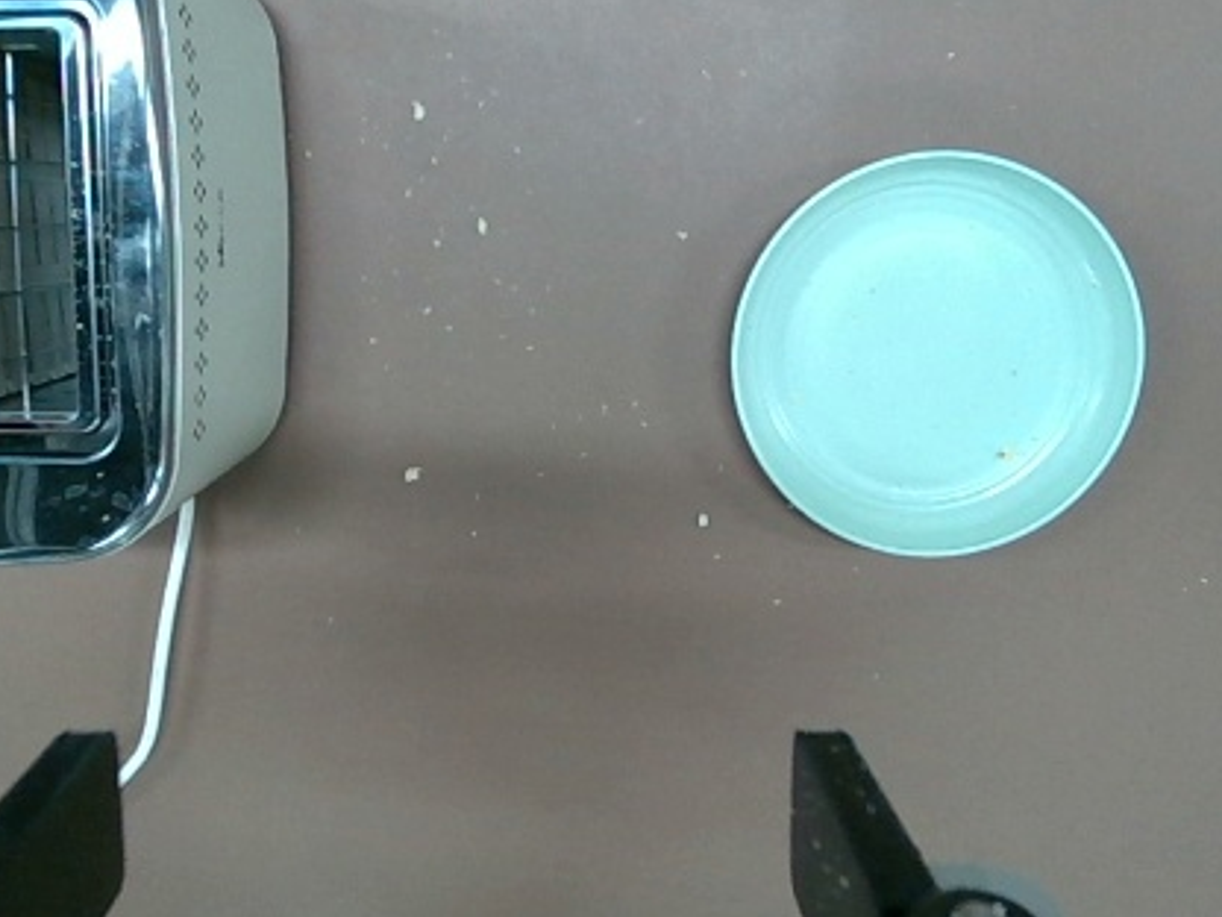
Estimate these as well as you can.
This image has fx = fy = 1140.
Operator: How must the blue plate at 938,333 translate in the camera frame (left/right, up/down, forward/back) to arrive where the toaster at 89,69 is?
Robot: 354 mm to the left, 93 mm up and 172 mm back.
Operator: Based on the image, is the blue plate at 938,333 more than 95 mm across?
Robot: Yes.
